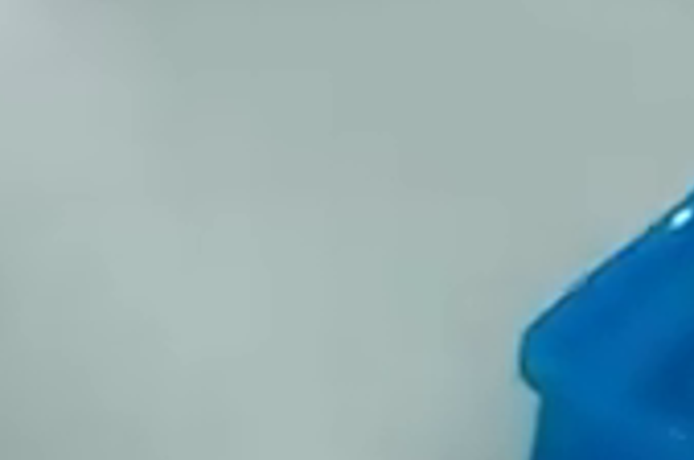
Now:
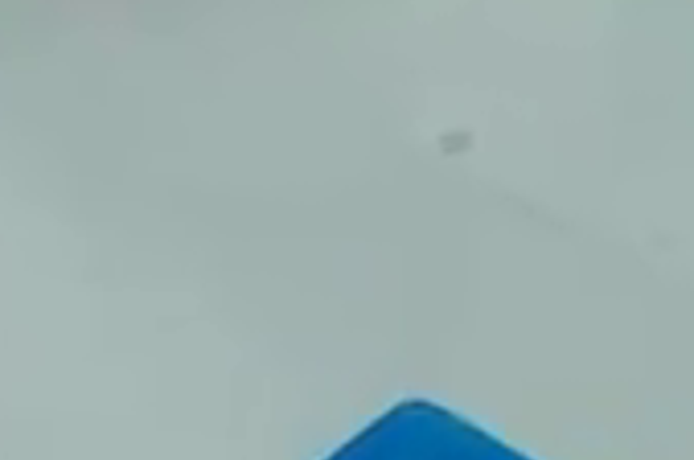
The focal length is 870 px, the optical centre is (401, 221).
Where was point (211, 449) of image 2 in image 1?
[529, 224]
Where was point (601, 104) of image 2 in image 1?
out of view
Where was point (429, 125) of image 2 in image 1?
out of view
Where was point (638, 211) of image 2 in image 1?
out of view
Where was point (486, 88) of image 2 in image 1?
out of view
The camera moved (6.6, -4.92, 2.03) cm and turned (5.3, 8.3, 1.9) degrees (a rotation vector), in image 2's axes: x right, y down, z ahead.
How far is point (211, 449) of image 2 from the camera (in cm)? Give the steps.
Match in image 1: (529, 224)
Lens distortion: too large to triangulate
Depth by eye ≈ 28.4 cm
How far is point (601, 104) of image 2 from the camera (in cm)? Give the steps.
Match in image 1: out of view, so can't triangulate
Depth by eye ≈ 54.3 cm
